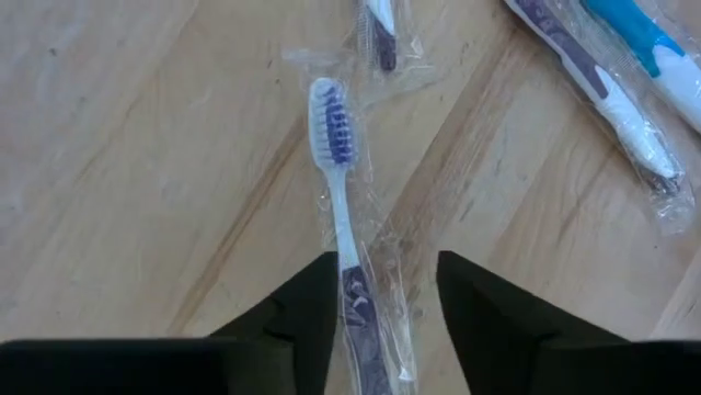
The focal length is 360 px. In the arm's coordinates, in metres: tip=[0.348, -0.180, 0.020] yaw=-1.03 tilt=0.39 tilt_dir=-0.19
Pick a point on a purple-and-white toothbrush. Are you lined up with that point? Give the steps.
Purple-and-white toothbrush: pixel (342, 198)
Where the gripper would land: (365, 249)
Offset right in the picture ≈ -0.008 m
Offset up in the picture ≈ 0.019 m
Picture right, in the arm's axes = (cos(yaw), sin(yaw)) = (cos(-1.03), sin(-1.03)) = (0.515, -0.857)
Picture up, in the arm's axes = (-sin(yaw), cos(yaw)) = (0.857, 0.515)
Move = offset right × picture right + offset up × picture up = -0.008 × (0.515, -0.857) + 0.019 × (0.857, 0.515) = (0.012, 0.017) m
Target = tip + move = (0.348, -0.180) + (0.012, 0.017) = (0.360, -0.163) m
Length of the move = √(0.012² + 0.017²) = 0.021 m
Lined up (within 0.02 m)? 0.021 ≥ 0.02, so no
